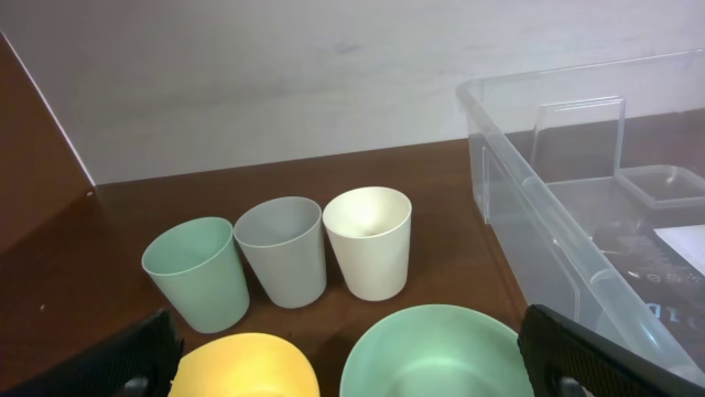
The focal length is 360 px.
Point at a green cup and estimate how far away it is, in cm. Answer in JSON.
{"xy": [212, 270], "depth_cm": 28.0}
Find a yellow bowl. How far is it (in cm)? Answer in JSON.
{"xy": [248, 365], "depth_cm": 25.7}
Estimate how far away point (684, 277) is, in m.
0.294
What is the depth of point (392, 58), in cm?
55.4
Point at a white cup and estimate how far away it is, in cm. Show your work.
Position in the image: (368, 213)
Opposite edges: (362, 297), (368, 187)
Span in pixels = sqrt((368 - 362)**2 + (297 - 187)**2) = 110 px
Physical span ~ 10.1 cm
Distance from the camera = focal length * physical span / span in pixels = 360 * 10.1 / 110 = 33.1 cm
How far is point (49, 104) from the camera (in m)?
0.609
